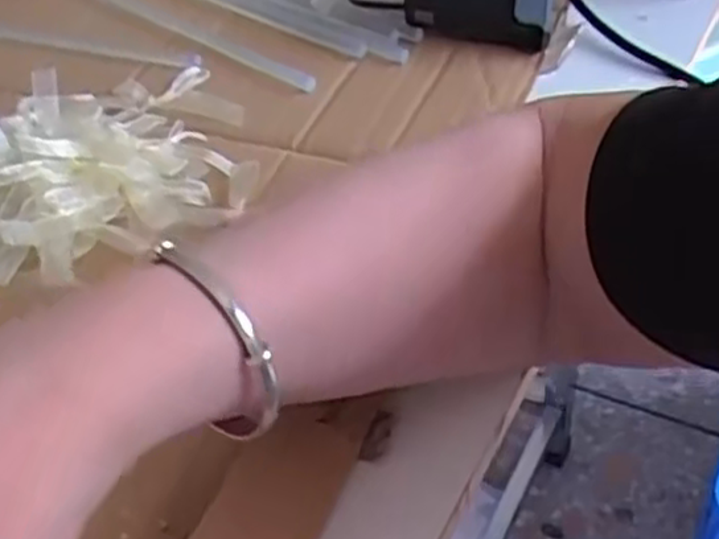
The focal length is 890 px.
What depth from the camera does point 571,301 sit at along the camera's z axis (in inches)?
11.50

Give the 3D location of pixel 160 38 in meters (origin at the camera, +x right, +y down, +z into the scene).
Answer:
(-0.112, -0.130, 0.495)

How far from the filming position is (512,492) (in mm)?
1127

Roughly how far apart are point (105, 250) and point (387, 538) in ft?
0.54

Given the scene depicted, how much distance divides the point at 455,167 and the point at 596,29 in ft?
0.66

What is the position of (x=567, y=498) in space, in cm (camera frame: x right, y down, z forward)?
(26.2, 28.8, 112.5)

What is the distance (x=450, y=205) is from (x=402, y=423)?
84 mm

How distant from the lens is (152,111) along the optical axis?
44.3 centimetres

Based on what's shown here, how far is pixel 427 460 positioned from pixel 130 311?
132 mm

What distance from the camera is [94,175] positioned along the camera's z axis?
384mm

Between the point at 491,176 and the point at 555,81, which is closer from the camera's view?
the point at 491,176

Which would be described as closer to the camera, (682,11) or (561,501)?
(682,11)

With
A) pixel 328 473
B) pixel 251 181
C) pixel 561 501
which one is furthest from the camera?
pixel 561 501

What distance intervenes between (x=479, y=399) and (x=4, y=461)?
0.567 feet

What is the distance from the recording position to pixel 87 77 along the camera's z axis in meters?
0.48

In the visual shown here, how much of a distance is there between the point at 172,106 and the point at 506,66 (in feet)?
0.56

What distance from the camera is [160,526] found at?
0.956 feet

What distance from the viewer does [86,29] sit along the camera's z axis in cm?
52.3

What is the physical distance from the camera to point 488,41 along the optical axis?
0.45m

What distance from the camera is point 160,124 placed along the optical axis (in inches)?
17.44

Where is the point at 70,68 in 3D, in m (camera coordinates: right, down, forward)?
(-0.159, -0.111, 0.483)

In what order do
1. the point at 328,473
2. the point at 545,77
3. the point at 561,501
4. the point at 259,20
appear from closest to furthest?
the point at 328,473, the point at 545,77, the point at 259,20, the point at 561,501

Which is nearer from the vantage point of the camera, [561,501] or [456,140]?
[456,140]
